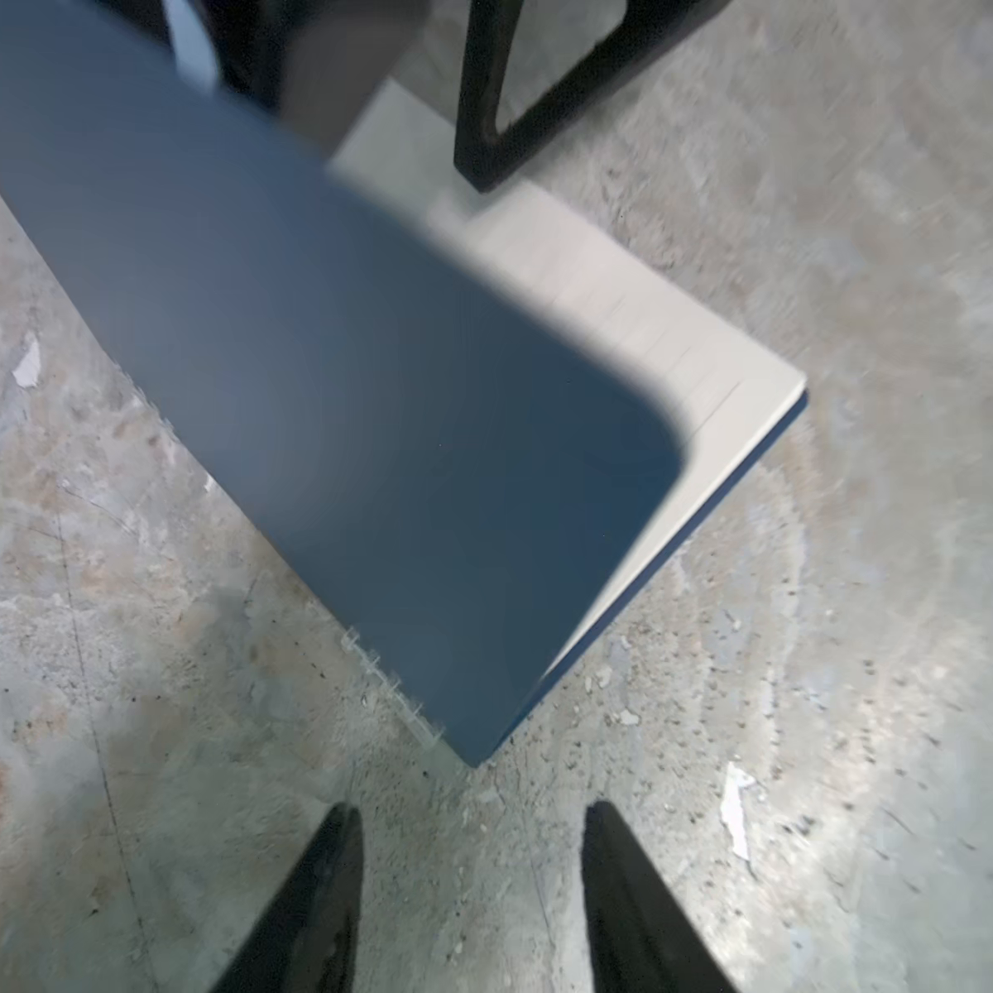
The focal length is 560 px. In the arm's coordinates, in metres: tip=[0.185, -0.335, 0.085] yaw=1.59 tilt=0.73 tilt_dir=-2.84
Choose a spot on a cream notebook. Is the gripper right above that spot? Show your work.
Cream notebook: pixel (724, 387)
Going straight down, the gripper lands at: (532, 739)
Error right in the image: about 0.064 m
Error up in the image: about 0.100 m
Image right, in the arm's axes = (cos(yaw), sin(yaw)) = (cos(1.59), sin(1.59)) = (-0.019, 1.000)
Image up, in the arm's axes = (-sin(yaw), cos(yaw)) = (-1.000, -0.019)
Move = error right * image right + error up * image up = 0.064 * (-0.019, 1.000) + 0.100 * (-1.000, -0.019) = (-0.101, 0.062) m
Goal = tip + move = (0.185, -0.335) + (-0.101, 0.062) = (0.084, -0.273) m
Distance to move = sqrt((-0.101)^2 + 0.062^2) = 0.119 m
Lined up (within 0.02 m)? 0.119 >= 0.02, so no
